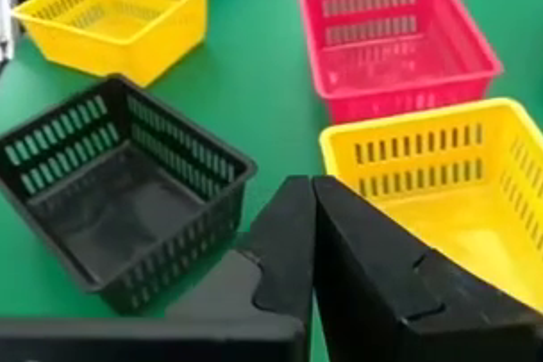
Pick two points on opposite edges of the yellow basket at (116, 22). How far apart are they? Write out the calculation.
Physical size ~ 16.7 cm
Opposite edges: (17, 8), (202, 37)
Size in the image = sqrt((202 - 17)**2 + (37 - 8)**2) = 187 px
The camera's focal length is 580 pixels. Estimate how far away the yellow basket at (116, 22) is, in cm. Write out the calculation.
Depth = focal length * physical size / size in the image = 580 * 16.7 / 187 = 51.8 cm
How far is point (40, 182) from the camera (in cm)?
39.0
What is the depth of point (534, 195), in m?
0.292
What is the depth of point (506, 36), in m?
0.455
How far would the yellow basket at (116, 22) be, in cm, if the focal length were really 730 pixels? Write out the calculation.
Depth = focal length * physical size / size in the image = 730 * 16.7 / 187 = 65.2 cm
